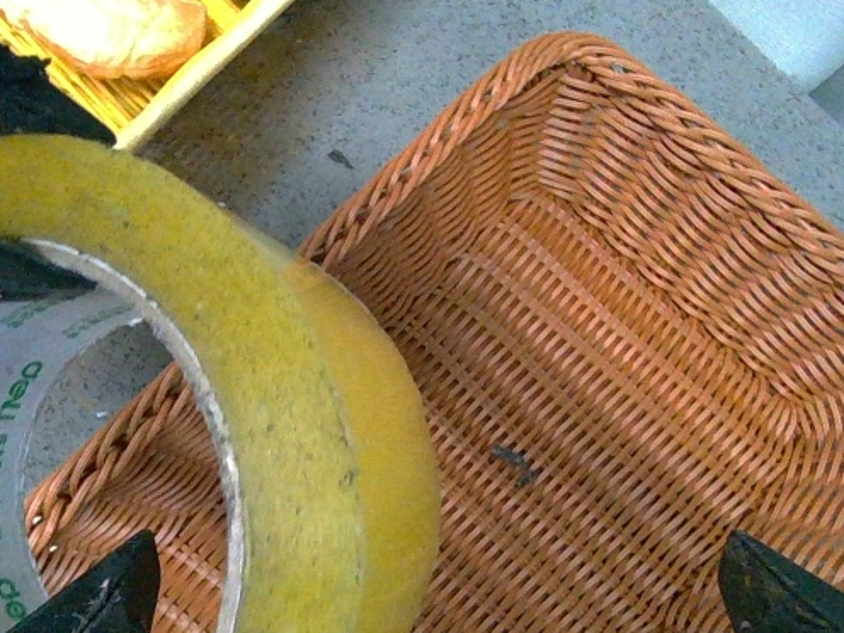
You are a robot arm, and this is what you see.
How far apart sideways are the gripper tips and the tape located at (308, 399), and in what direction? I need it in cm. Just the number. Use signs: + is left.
1.6
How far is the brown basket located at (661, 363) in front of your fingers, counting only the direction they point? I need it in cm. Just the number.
19.3
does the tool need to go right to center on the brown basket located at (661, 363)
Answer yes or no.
Yes.
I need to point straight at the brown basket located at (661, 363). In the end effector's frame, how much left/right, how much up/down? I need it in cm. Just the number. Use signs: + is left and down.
(-12.0, 6.8)
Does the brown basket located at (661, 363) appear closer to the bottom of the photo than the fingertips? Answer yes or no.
No.
